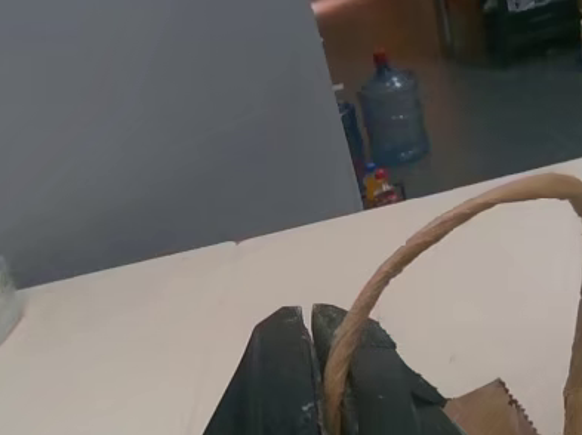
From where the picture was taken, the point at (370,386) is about 6.8 centimeters away.
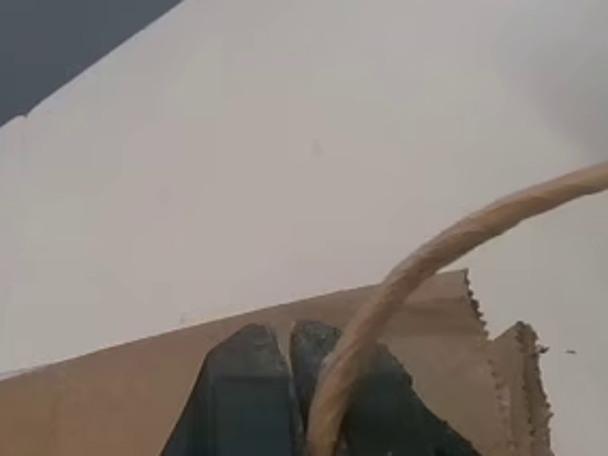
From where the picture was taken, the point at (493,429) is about 10.8 centimeters away.
